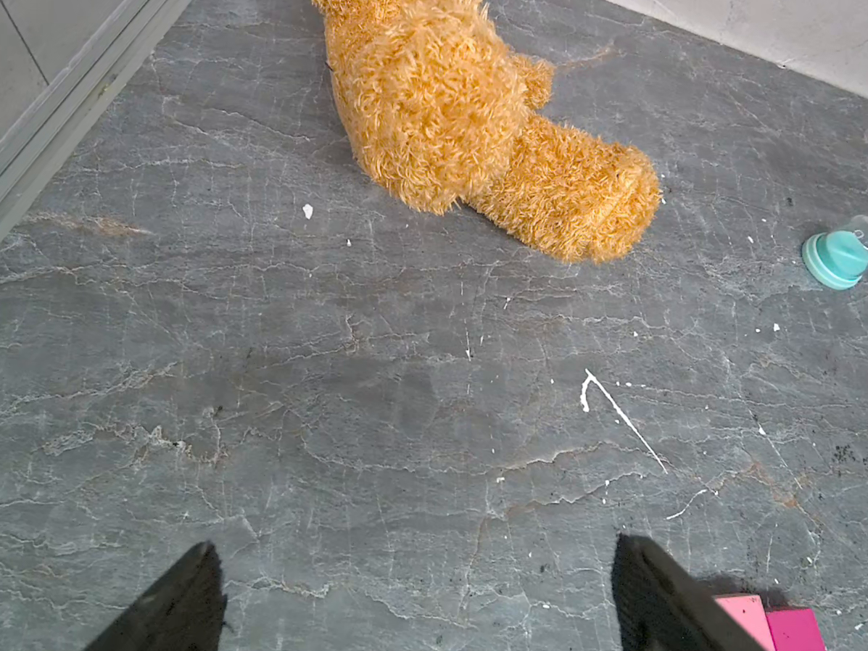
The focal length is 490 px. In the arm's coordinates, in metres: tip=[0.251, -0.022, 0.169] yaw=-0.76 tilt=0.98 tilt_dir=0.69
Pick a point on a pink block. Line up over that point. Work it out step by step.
Pink block: pixel (795, 628)
Spot straight below the gripper: (366, 583)
Error right in the picture ≈ 0.215 m
Error up in the picture ≈ -0.020 m
Picture right, in the arm's axes = (cos(yaw), sin(yaw)) = (cos(-0.76), sin(-0.76)) = (0.725, -0.689)
Picture up, in the arm's axes = (-sin(yaw), cos(yaw)) = (0.689, 0.725)
Move = error right × picture right + error up × picture up = 0.215 × (0.725, -0.689) + (-0.020) × (0.689, 0.725) = (0.142, -0.163) m
Goal = tip + move = (0.251, -0.022) + (0.142, -0.163) = (0.393, -0.185) m
Distance to move = √(0.142² + (-0.163)²) = 0.216 m
Lined up before moving (within 0.02 m)? 0.216 ≥ 0.02, so no
